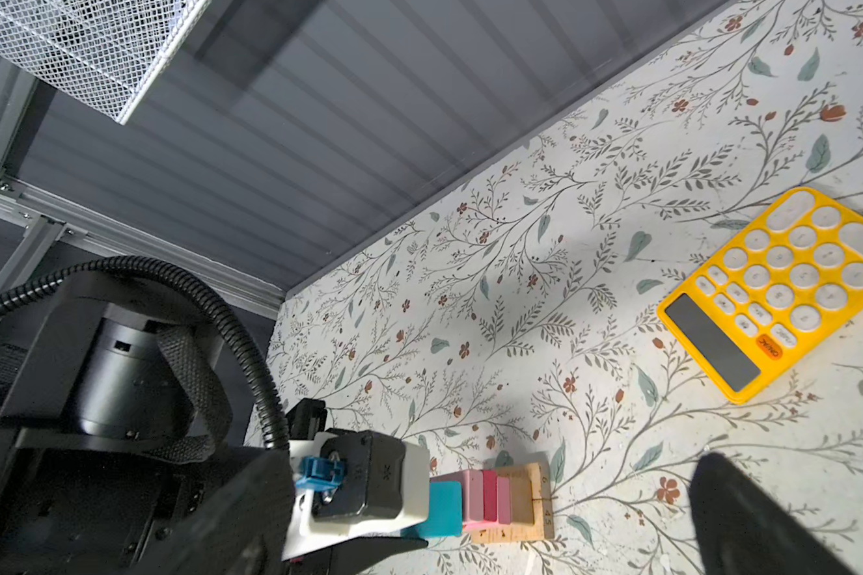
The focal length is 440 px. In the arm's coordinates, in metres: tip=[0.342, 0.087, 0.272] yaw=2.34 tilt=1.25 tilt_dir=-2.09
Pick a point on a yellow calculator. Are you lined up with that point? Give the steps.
Yellow calculator: pixel (803, 269)
Where the gripper would land if lowered straight down: (779, 553)
Error right in the picture ~ 0.073 m
Error up in the picture ~ 0.142 m
Picture right, in the arm's axes = (cos(yaw), sin(yaw)) = (cos(2.34), sin(2.34)) = (-0.696, 0.718)
Picture up, in the arm's axes = (-sin(yaw), cos(yaw)) = (-0.718, -0.696)
Move = error right * picture right + error up * picture up = 0.073 * (-0.696, 0.718) + 0.142 * (-0.718, -0.696) = (-0.153, -0.046) m
New position = tip + move = (0.342, 0.087) + (-0.153, -0.046) = (0.189, 0.041) m
Distance to move = sqrt((-0.153)**2 + (-0.046)**2) = 0.160 m
Lined up (within 0.02 m)? 0.160 >= 0.02, so no
